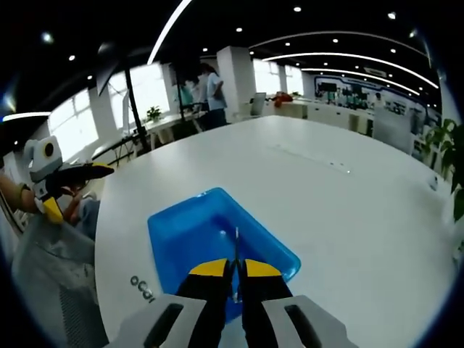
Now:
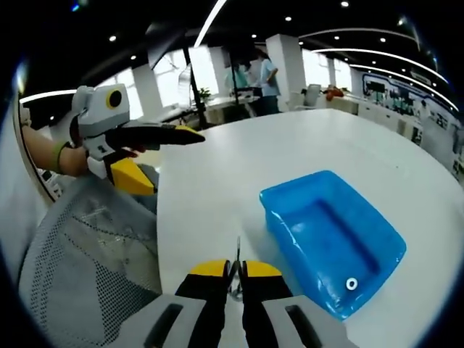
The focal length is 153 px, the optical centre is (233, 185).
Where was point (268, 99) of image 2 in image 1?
[216, 113]
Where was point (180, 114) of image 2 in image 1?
[120, 141]
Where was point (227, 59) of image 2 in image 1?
[173, 77]
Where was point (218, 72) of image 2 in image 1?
[168, 89]
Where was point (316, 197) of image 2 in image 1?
[213, 215]
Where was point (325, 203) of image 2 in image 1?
[221, 217]
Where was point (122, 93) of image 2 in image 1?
[54, 144]
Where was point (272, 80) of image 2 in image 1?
[218, 94]
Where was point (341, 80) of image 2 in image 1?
[292, 85]
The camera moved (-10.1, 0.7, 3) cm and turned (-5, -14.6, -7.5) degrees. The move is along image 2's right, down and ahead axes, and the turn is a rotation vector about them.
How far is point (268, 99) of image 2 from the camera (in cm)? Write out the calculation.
Match in image 1: (216, 113)
Lens distortion: too large to triangulate
Depth ≈ 183.6 cm
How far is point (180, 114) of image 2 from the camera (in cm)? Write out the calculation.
Match in image 1: (120, 141)
Lens distortion: too large to triangulate
Depth ≈ 63.8 cm
